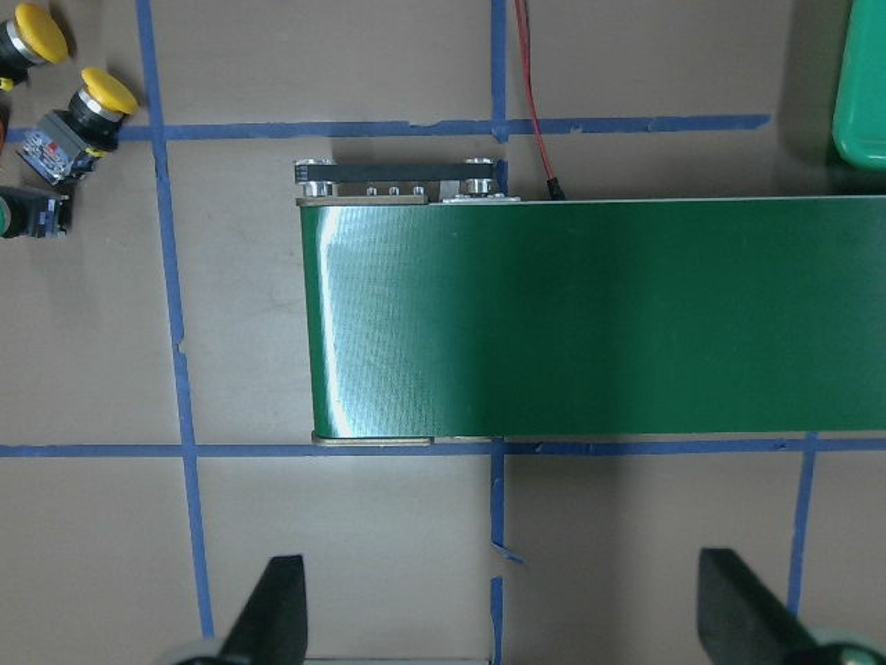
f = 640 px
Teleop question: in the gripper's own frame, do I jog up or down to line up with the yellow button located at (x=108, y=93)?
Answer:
up
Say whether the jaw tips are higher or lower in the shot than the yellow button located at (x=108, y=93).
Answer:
lower
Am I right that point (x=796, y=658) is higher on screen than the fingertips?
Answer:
no
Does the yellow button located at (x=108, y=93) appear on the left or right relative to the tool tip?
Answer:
left
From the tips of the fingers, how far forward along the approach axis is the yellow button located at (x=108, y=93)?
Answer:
10.8 in
